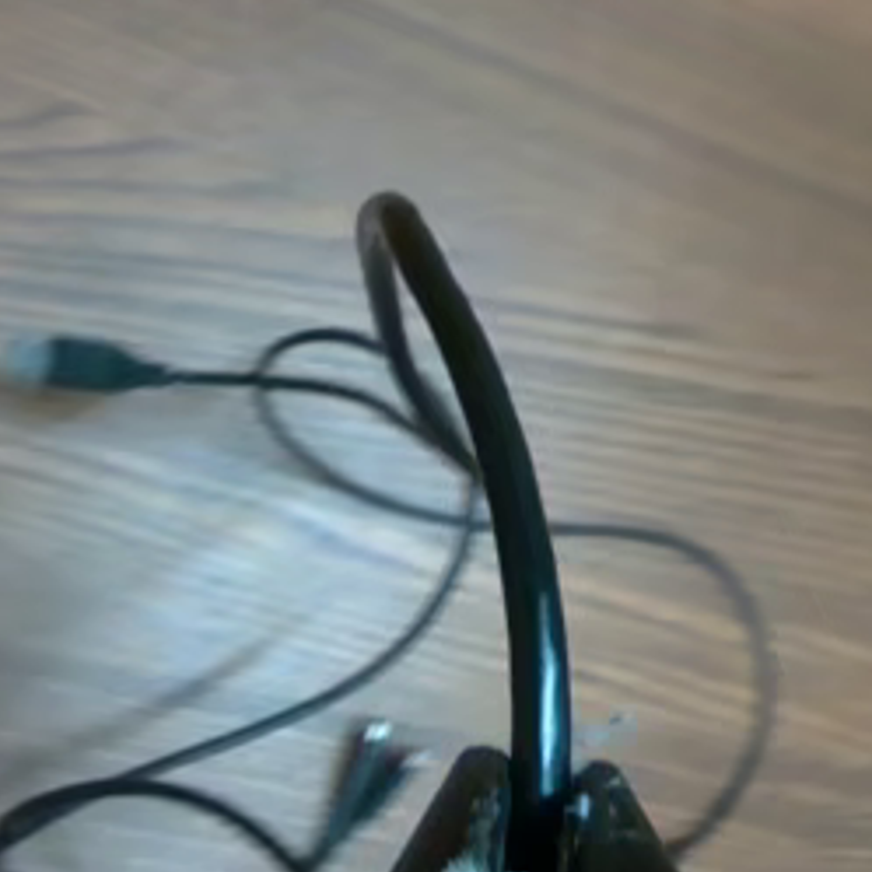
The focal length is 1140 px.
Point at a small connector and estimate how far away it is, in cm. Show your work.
Pixel: (68, 362)
Edge pixels: (1, 361), (165, 369)
Span in the image = √((165 − 1)² + (369 − 361)²) = 164 px
Physical span ≈ 5.5 cm
Depth = focal length × physical span ÷ span in the image = 1140 × 5.5 ÷ 164 = 38.2 cm
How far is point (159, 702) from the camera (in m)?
0.402
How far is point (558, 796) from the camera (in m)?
0.090
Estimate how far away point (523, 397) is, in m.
0.478
